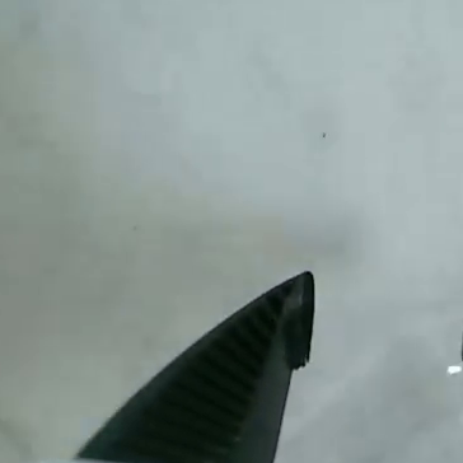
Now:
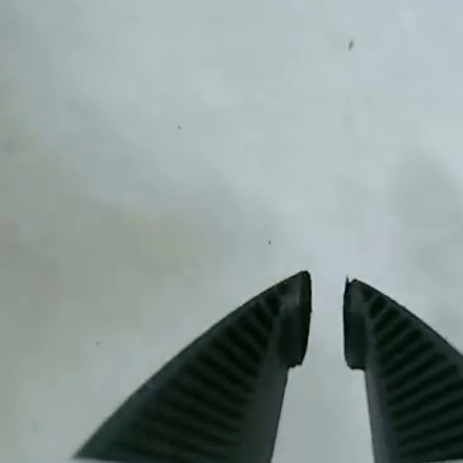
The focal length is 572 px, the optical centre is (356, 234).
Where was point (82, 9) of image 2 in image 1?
out of view
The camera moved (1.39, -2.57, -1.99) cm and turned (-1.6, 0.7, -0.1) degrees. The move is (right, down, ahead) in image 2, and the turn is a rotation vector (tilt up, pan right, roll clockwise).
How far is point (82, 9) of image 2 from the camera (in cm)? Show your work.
In image 1: out of view, so can't triangulate
Estimated depth ≈ 17.4 cm
